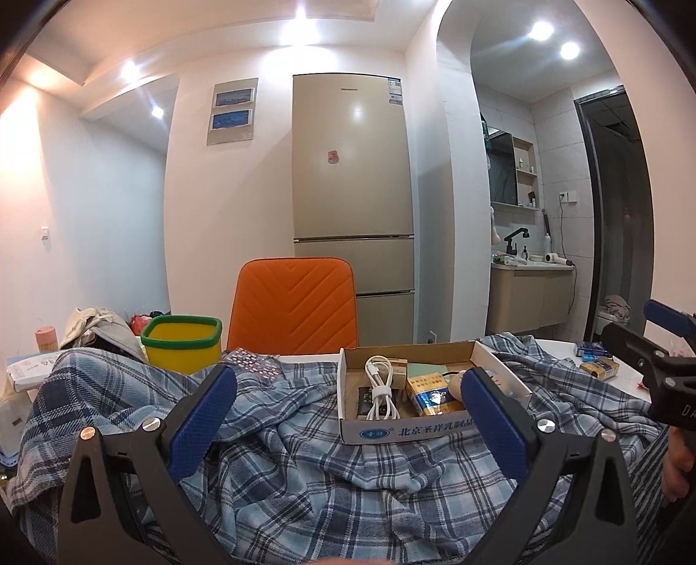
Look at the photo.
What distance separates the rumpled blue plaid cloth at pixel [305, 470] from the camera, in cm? 21.4 cm
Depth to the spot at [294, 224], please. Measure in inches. 42.0 in
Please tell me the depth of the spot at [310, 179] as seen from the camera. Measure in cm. 104.0 cm
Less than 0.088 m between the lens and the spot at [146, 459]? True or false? true
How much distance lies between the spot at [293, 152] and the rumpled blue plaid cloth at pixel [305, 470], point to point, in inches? 43.7 in
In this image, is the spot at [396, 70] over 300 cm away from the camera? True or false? false
